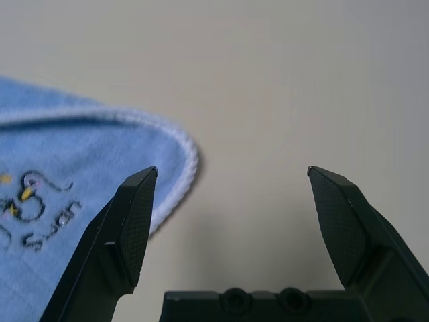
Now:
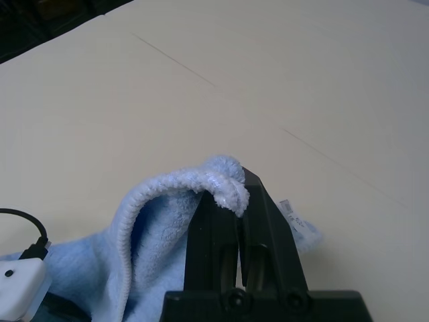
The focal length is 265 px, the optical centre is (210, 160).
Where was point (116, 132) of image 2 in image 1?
out of view
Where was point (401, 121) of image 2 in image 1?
out of view
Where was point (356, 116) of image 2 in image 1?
out of view
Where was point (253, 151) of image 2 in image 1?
out of view
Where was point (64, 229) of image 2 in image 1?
out of view
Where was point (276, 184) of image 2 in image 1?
out of view
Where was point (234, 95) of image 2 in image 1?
out of view
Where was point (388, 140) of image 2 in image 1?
out of view
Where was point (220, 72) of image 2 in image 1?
out of view
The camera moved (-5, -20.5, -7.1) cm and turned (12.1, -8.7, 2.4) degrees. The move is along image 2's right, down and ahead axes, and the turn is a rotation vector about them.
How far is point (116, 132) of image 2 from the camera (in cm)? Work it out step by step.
In image 1: out of view, so can't triangulate
Estimated depth ≈ 40.2 cm
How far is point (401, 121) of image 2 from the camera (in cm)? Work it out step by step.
In image 1: out of view, so can't triangulate
Estimated depth ≈ 45.3 cm
